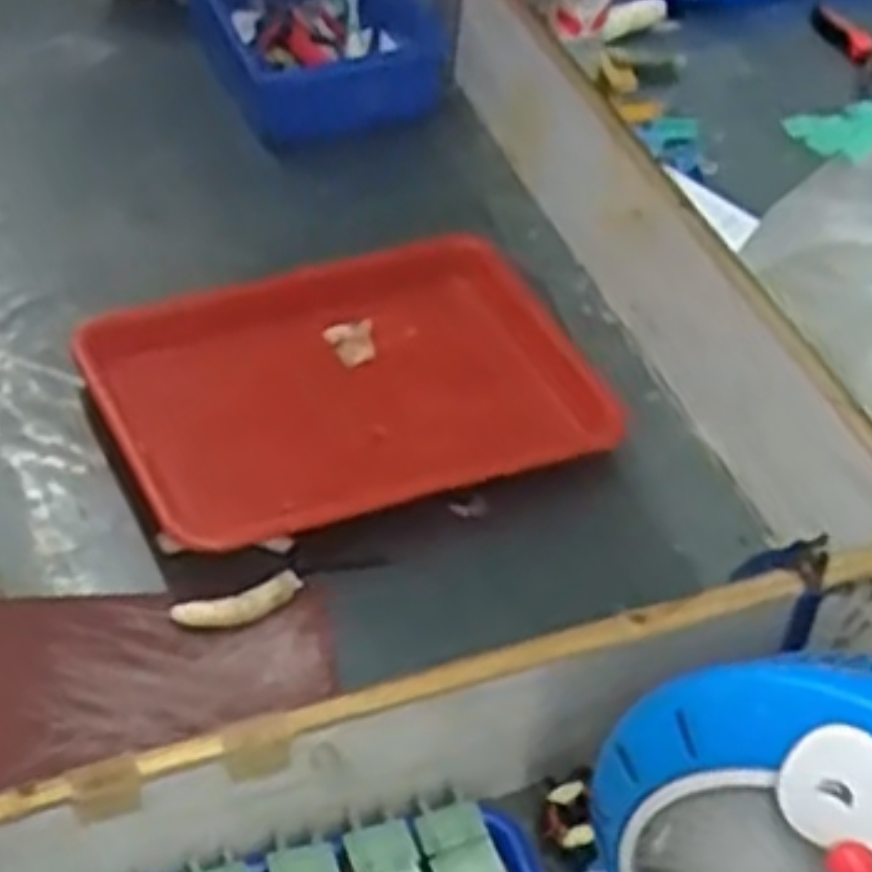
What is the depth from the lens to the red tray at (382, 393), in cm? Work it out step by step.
Edge pixels: (120, 452), (564, 330)
Actual span parallel to the image plane ≈ 32.6 cm
Span in pixels = √((564 − 120)² + (452 − 330)²) = 460 px
Focal length ≈ 1460 px
Depth = focal length × actual span / span in pixels = 1460 × 32.6 / 460 = 103.5 cm
